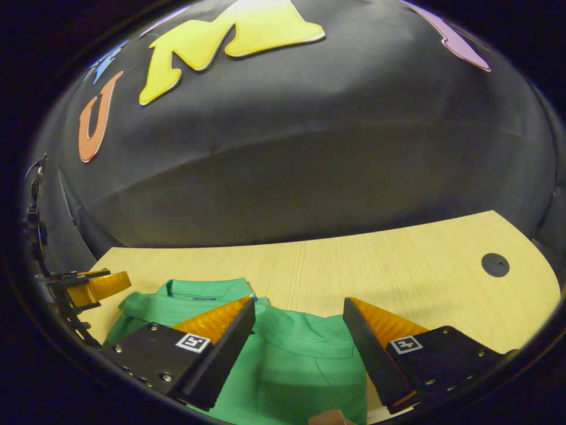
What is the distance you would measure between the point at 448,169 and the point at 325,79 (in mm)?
238

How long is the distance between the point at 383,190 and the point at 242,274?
244 mm

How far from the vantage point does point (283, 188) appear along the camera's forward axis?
0.860ft

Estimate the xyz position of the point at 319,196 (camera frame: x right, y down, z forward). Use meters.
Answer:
(0.052, -0.025, 0.262)

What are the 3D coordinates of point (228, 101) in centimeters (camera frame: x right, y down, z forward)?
(-7.8, -16.9, 20.8)

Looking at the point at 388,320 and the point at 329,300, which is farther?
the point at 329,300

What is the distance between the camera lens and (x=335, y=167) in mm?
237

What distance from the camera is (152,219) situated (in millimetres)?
336

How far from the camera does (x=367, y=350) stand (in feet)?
0.229

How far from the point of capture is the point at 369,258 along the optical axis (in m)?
0.214

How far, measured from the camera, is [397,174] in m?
0.228

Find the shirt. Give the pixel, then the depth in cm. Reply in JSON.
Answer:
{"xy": [300, 360], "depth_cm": 12.0}

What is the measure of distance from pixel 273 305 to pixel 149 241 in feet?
1.254

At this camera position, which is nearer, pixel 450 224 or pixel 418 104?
pixel 418 104

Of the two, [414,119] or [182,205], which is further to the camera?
[182,205]

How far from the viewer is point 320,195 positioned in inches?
10.30

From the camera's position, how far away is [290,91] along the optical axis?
7.55 inches

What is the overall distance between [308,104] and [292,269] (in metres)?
0.240
